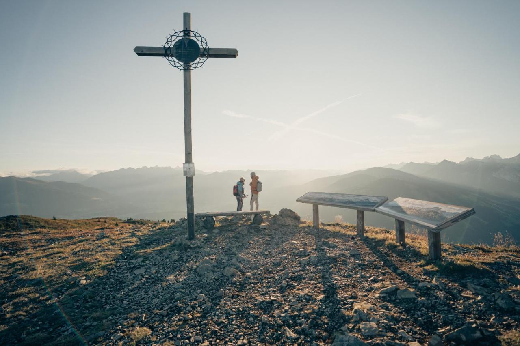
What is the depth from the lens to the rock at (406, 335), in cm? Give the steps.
Opposite edges: (398, 331), (413, 340)
Physical size across the view ~ 27.6 cm
Size in the image = sqrt((413 - 398)**2 + (340 - 331)**2) = 17 px
Focal length ~ 230 px
Depth = focal length * physical size / size in the image = 230 * 27.6 / 17 = 373.4 cm
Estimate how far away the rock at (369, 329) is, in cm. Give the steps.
Opposite edges: (359, 328), (378, 328)
Physical size across the view ~ 31.6 cm
Size in the image = 378 - 359 = 19 px
Depth = focal length * physical size / size in the image = 230 * 31.6 / 19 = 382.5 cm
